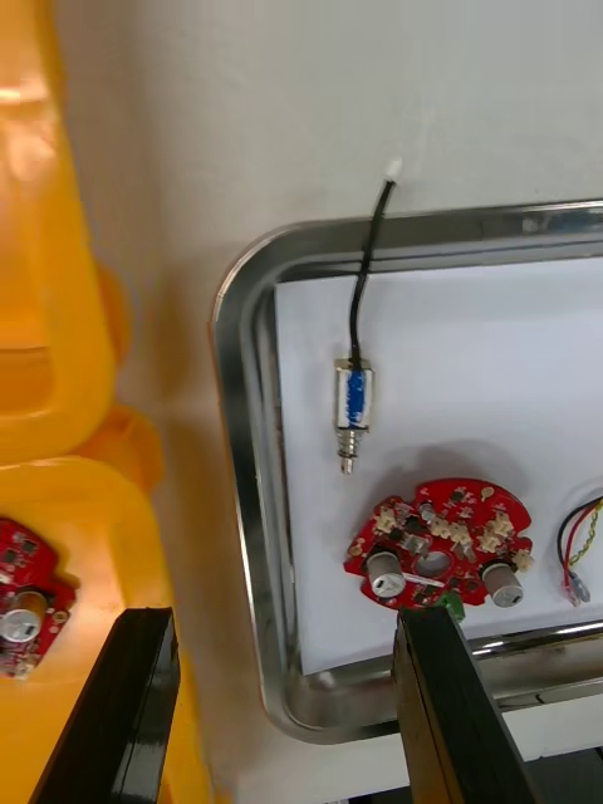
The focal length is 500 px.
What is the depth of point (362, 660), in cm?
27.4
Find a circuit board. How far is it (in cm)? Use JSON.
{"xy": [452, 534], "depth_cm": 23.5}
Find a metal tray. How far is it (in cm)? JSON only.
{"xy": [244, 331], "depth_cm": 18.0}
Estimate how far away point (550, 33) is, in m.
0.19
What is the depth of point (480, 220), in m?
0.18
